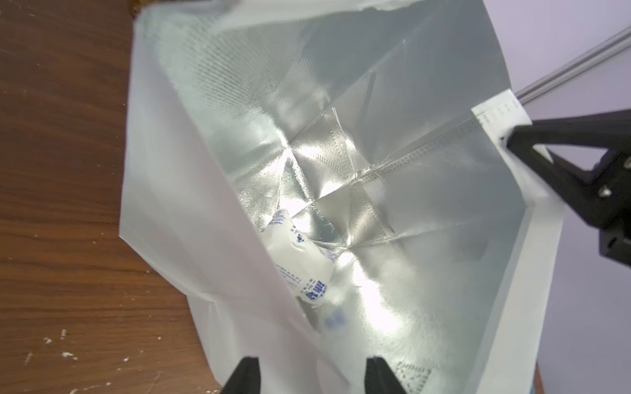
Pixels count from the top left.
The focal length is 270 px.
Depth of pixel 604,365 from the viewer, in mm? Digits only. 541
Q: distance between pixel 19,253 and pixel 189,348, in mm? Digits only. 170
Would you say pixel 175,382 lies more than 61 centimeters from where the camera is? No
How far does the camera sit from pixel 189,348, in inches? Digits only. 10.8
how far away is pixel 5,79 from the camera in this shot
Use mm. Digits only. 267
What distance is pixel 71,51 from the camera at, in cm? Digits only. 30.5
